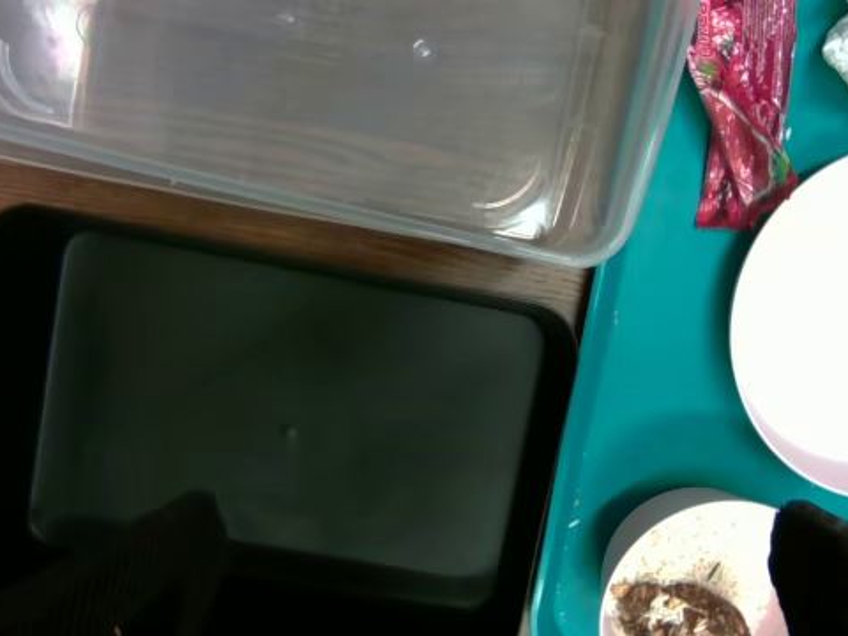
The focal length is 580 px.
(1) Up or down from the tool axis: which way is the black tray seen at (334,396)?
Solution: Down
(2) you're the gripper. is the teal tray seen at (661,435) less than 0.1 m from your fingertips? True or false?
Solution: False
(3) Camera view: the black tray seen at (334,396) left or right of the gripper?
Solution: Left
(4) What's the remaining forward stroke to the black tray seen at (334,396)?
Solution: 185 mm
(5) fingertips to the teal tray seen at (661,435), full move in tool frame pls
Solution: Right: 89 mm; down: 123 mm; forward: 184 mm
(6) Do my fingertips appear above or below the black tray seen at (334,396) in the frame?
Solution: Below
